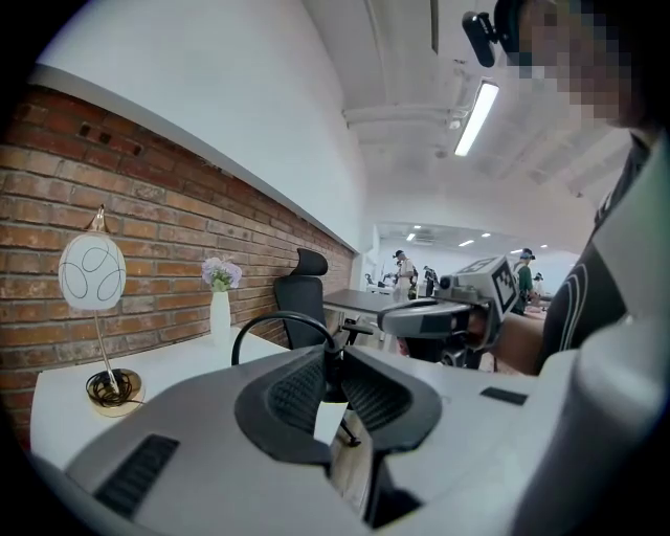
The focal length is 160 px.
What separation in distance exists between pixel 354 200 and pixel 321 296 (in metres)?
1.52

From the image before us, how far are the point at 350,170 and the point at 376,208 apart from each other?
1301 mm

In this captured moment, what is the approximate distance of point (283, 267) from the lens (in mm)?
1044

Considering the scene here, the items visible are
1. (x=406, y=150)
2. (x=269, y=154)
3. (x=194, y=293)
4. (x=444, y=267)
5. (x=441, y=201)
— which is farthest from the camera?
(x=444, y=267)

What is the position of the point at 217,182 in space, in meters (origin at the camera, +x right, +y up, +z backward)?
(-0.487, 0.355, -0.522)

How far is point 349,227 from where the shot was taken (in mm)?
2004

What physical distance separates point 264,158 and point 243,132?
146mm

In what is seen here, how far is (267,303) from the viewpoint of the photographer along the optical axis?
3.013 ft

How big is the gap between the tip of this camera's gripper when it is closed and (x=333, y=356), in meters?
0.01

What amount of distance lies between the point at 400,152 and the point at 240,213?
8.941 ft

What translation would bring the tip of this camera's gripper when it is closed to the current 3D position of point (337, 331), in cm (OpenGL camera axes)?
(4.3, -104.0, -250.2)

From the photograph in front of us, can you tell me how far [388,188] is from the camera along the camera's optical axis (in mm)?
2849

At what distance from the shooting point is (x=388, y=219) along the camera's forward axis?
9.510 feet

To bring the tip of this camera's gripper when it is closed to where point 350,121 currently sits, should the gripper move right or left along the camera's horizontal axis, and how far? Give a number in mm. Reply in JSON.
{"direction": "right", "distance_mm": 178}

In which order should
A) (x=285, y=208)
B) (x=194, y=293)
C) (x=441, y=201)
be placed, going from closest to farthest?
(x=194, y=293) < (x=285, y=208) < (x=441, y=201)

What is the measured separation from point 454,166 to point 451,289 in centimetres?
360.8

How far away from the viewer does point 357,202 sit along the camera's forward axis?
2.34 metres

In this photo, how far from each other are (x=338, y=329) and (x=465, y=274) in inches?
106.59

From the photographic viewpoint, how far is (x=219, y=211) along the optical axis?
56.2 cm

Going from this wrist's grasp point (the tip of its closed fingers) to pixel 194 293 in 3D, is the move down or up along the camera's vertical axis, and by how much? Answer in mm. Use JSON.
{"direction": "down", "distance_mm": 47}

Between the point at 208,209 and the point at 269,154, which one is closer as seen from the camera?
the point at 208,209

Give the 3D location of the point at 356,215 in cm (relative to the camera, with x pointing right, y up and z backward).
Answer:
(33.6, 81.6, -235.9)

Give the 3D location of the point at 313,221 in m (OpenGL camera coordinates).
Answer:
(-0.163, 0.360, -1.189)

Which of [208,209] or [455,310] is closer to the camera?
[455,310]

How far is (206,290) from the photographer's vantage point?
0.55 m

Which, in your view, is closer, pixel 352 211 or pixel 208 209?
pixel 208 209

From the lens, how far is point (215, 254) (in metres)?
0.57
